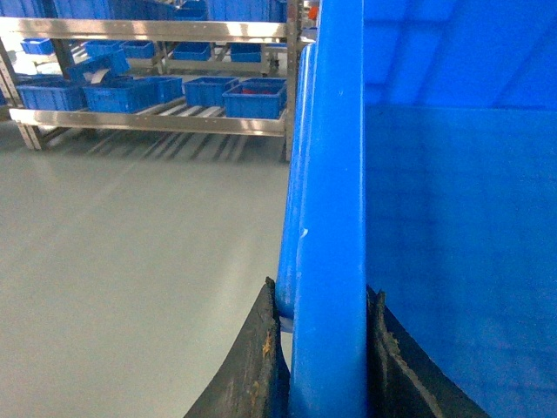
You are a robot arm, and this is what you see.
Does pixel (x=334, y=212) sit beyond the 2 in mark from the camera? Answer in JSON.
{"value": true}
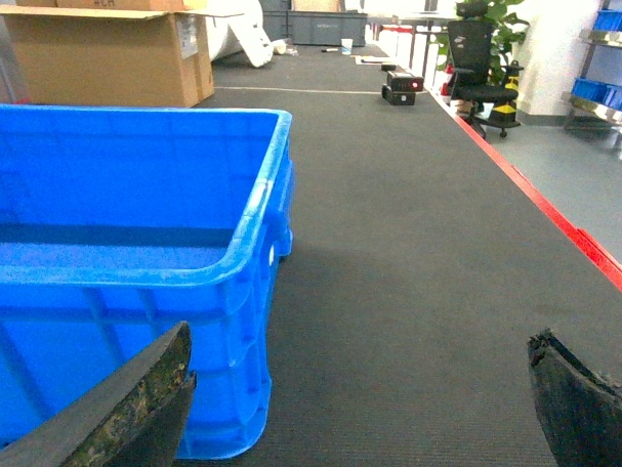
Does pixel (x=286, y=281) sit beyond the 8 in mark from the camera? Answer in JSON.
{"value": true}
